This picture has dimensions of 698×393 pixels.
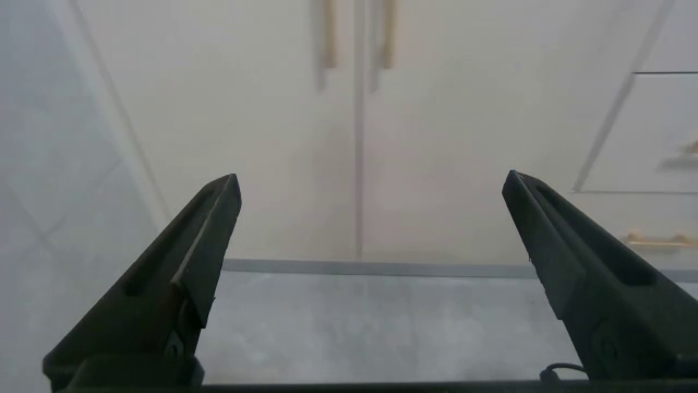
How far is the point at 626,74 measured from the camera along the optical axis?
53.4 centimetres

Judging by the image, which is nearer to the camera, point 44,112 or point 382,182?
point 44,112

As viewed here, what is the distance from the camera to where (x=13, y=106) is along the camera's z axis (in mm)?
456

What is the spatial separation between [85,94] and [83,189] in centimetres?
15.2

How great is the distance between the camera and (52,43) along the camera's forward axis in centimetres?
50.2

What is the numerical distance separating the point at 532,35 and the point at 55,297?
80.2 centimetres

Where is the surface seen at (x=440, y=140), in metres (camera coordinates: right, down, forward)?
(0.151, -0.103, 0.614)

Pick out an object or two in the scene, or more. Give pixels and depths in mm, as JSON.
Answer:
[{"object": "floor", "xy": [360, 326], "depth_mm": 805}, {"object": "double cabinet doors", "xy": [360, 130], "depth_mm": 605}]

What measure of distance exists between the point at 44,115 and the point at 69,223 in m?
0.164

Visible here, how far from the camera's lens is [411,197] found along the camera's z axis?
696 millimetres

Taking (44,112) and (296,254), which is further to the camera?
(296,254)

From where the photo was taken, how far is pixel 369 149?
628 mm

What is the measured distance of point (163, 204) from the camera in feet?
2.359

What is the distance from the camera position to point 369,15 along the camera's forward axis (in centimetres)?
49.1

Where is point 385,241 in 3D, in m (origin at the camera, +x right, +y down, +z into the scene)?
(0.072, 0.090, 0.777)

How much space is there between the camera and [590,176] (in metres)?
0.656

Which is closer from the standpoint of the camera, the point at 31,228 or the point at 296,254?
the point at 31,228

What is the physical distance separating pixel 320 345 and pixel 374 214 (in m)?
0.315
